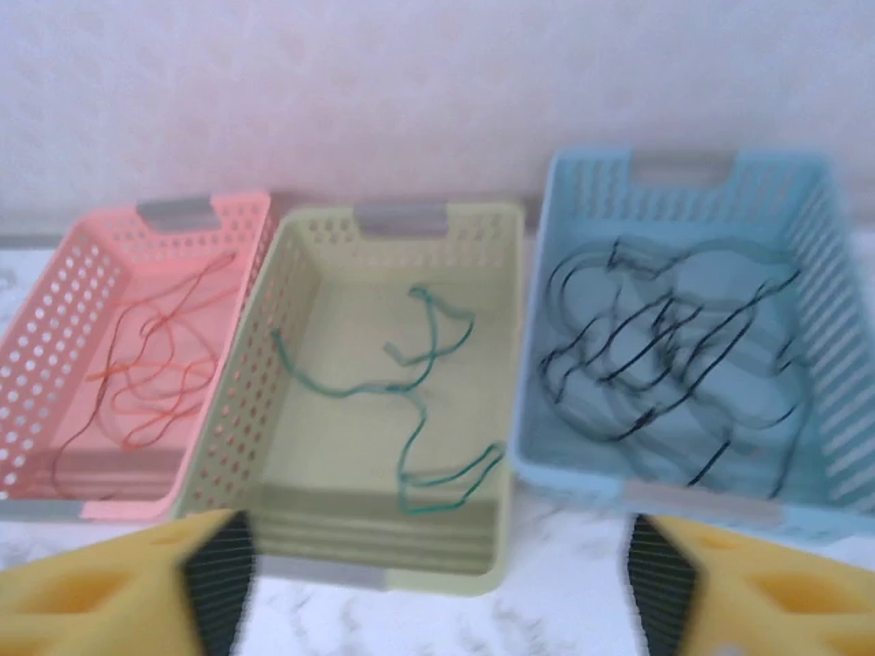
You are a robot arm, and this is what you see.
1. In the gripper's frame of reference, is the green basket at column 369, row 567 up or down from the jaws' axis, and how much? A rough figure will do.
down by 17 cm
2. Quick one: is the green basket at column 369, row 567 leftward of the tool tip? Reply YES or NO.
YES
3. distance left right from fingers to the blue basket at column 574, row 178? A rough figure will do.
right by 12 cm
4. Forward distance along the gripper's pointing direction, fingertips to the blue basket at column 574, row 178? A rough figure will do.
about 42 cm
